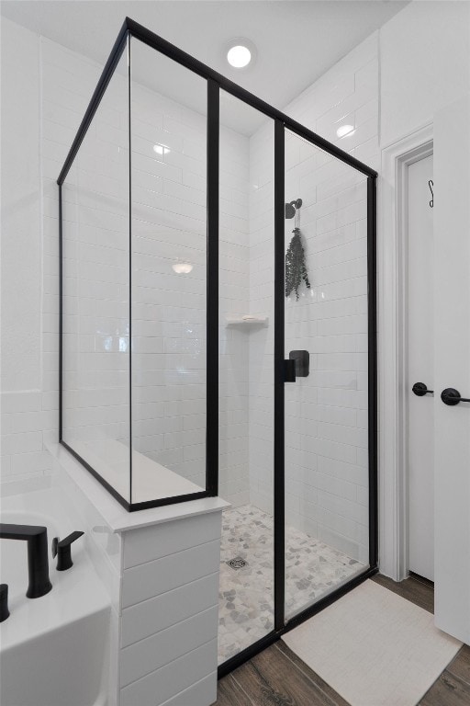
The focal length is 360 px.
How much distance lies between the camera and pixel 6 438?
5.76 feet

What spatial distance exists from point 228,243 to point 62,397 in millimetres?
1203

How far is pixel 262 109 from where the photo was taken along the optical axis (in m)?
1.41

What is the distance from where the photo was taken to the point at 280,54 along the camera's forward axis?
2.03 m

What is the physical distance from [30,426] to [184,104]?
5.28 ft

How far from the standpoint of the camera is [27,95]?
6.05 feet

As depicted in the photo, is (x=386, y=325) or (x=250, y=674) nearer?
(x=250, y=674)

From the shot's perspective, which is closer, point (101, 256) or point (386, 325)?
point (101, 256)

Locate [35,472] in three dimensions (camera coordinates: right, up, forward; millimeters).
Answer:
(-1009, -601, 1822)

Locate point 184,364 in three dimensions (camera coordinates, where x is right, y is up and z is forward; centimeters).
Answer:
(-17, -4, 125)

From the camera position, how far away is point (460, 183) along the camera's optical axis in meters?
1.41

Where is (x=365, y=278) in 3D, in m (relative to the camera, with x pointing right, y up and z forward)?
(0.69, 0.40, 1.91)

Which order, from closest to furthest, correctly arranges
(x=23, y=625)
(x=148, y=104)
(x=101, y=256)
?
1. (x=23, y=625)
2. (x=148, y=104)
3. (x=101, y=256)

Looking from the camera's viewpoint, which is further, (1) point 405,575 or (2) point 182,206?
(1) point 405,575

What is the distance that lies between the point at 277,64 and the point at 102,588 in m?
2.67

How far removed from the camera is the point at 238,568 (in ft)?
4.61

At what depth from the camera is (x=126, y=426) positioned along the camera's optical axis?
1.15m

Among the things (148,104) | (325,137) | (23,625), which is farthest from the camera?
(325,137)

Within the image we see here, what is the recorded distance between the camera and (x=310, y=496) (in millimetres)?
1663

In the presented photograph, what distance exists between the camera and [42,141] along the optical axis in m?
1.87

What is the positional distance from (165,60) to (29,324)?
4.35 ft

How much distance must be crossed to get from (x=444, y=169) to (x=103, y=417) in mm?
1683

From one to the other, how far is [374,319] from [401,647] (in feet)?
4.62
